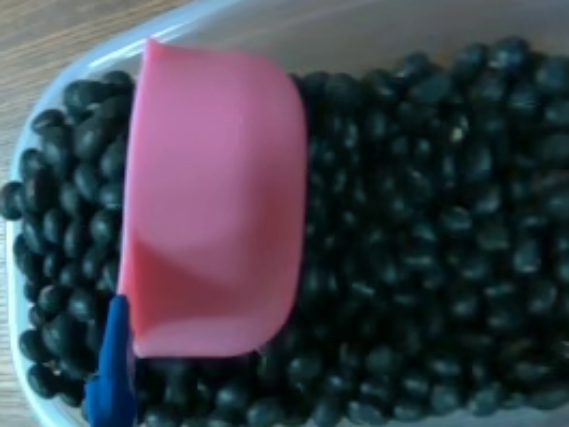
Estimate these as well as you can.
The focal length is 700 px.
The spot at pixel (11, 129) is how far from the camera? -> 293 mm
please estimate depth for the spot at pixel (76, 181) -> 175 mm
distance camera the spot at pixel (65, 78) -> 190 mm
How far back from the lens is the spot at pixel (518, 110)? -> 181 mm
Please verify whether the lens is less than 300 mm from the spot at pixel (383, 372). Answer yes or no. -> Yes
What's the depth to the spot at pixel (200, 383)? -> 174 mm
